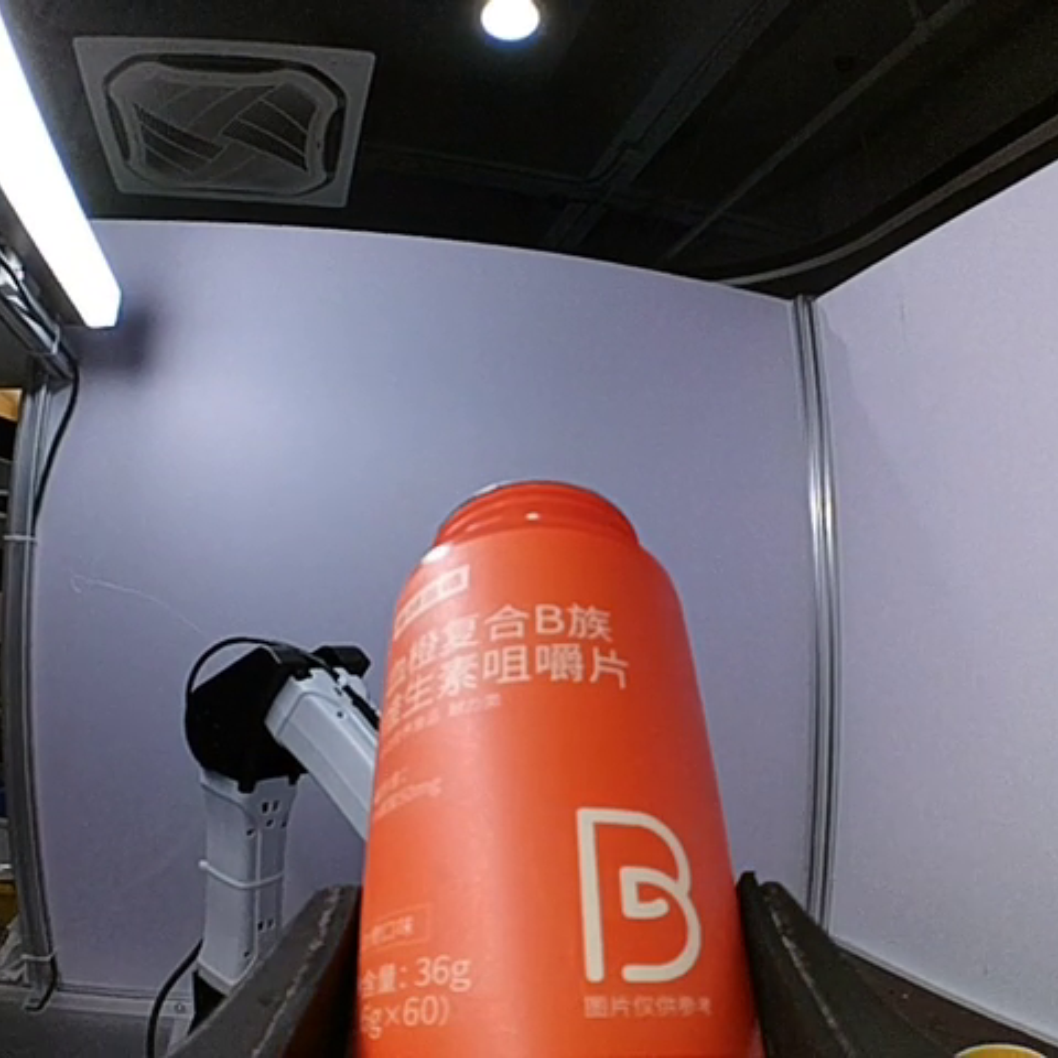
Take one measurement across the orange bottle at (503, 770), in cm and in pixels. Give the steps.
Actual size ≈ 4.5 cm
Edge pixels: (378, 770), (713, 770)
Apparent size = 713 - 378 = 335 px
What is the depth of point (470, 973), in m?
0.066
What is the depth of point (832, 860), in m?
0.941
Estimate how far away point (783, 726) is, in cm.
97.1
